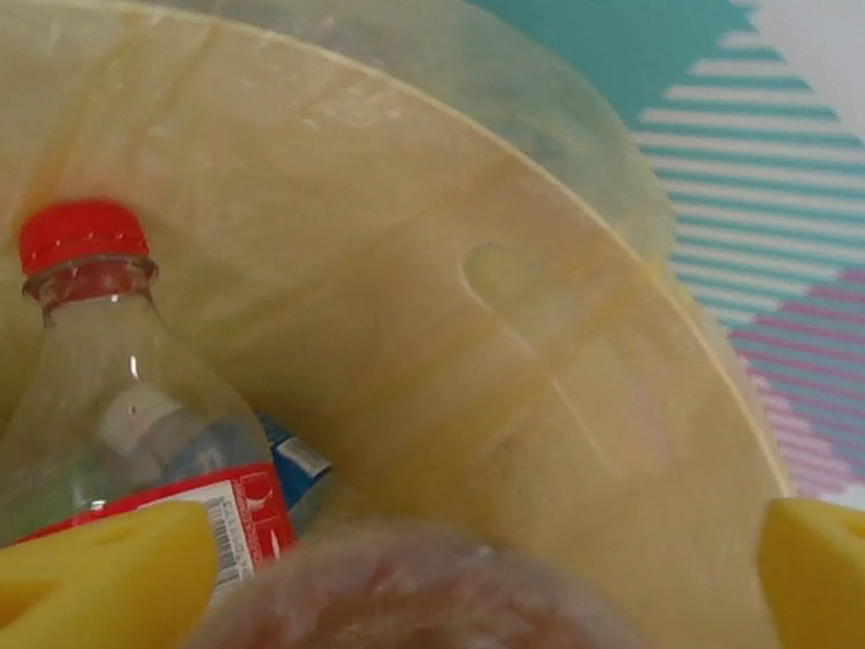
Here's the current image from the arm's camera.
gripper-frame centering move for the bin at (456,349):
left: 8 mm and down: 49 mm
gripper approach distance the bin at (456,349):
128 mm
